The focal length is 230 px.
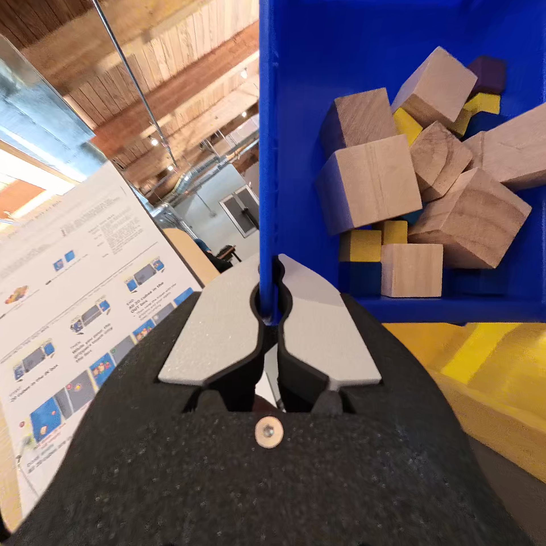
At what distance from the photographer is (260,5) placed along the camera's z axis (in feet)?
0.332

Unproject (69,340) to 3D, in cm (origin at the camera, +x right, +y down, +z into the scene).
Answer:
(-27.1, 9.0, 30.5)

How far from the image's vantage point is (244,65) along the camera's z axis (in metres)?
3.786

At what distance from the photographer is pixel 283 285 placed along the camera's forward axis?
0.100 m

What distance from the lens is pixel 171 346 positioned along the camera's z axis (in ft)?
0.237

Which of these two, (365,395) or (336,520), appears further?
(365,395)

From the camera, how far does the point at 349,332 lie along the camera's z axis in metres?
0.077

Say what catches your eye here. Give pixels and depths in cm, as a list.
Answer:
- stand (74,295): 32.8 cm
- blue box (307,124): 19.3 cm
- yellow box (478,372): 19.9 cm

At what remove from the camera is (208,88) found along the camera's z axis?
3609 millimetres

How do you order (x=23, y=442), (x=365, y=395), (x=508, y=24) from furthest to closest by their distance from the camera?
1. (x=23, y=442)
2. (x=508, y=24)
3. (x=365, y=395)

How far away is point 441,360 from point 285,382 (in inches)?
9.03

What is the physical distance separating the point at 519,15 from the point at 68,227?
1.925 feet

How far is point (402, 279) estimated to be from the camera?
160 mm

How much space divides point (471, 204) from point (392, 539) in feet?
0.618

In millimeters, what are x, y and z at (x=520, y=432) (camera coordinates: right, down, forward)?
(130, 84, 120)

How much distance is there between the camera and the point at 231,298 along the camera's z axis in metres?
0.093

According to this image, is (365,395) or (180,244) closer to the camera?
(365,395)

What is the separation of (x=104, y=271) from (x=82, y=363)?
125 mm
